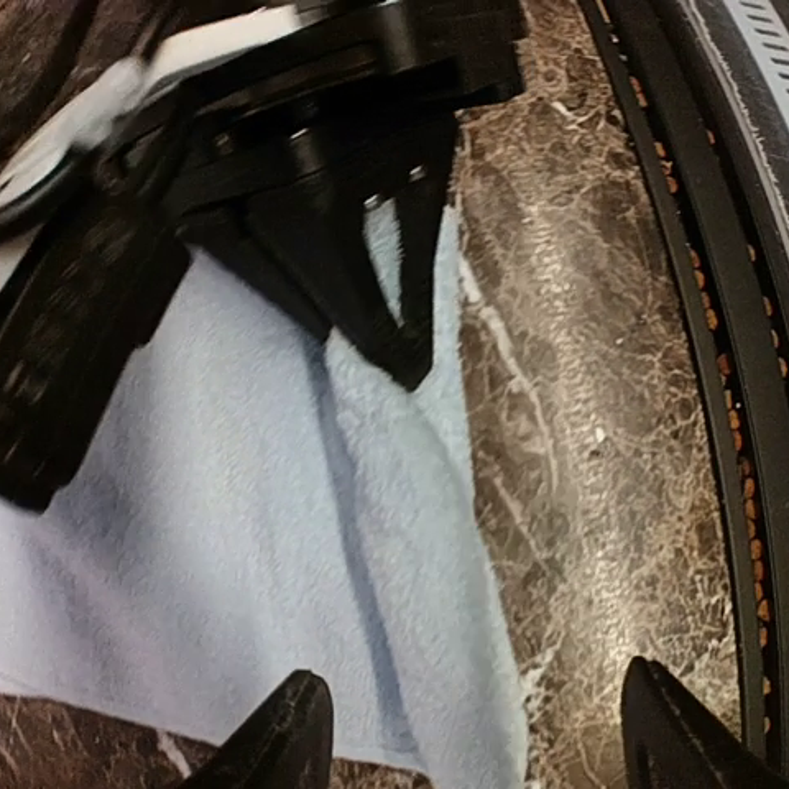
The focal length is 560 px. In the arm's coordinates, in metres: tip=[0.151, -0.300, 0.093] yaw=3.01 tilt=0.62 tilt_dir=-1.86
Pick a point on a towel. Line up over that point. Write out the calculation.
Towel: at (265, 518)
Going straight down, the gripper lands at: (457, 638)
Offset right in the picture ≈ -0.056 m
Offset up in the picture ≈ 0.031 m
Picture right, in the arm's axes = (cos(yaw), sin(yaw)) = (cos(3.01), sin(3.01)) = (-0.991, 0.131)
Picture up, in the arm's axes = (-sin(yaw), cos(yaw)) = (-0.131, -0.991)
Move = offset right · picture right + offset up · picture up = -0.056 · (-0.991, 0.131) + 0.031 · (-0.131, -0.991) = (0.051, -0.038) m
New position = tip + move = (0.151, -0.300) + (0.051, -0.038) = (0.202, -0.338) m
Distance to move = √(0.051² + (-0.038)²) = 0.064 m
Lined up to begin with (within 0.02 m)? 0.064 ≥ 0.02, so no
